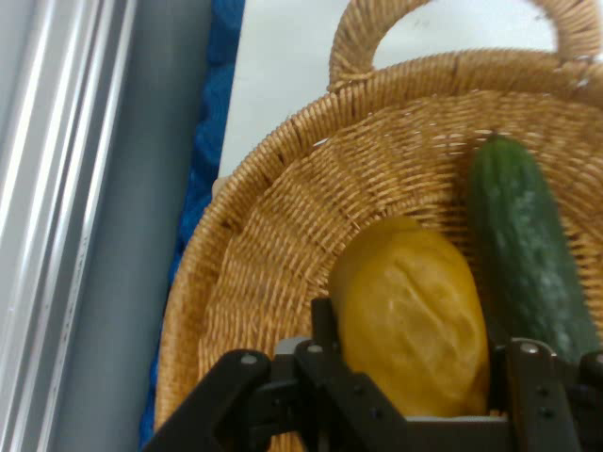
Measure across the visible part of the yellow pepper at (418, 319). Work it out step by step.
True span ~ 3.8 cm
Endpoints: (339, 336), (480, 307)
Apparent span = sqrt((480 - 339)**2 + (336 - 307)**2) = 144 px
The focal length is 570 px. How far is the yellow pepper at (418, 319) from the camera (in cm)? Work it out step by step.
Depth = focal length * true span / apparent span = 570 * 3.8 / 144 = 15.0 cm
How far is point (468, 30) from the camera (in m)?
0.34
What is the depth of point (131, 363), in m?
0.65
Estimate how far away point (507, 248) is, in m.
0.26
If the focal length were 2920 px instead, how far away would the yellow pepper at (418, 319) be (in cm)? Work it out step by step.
Depth = focal length * true span / apparent span = 2920 * 3.8 / 144 = 77.1 cm
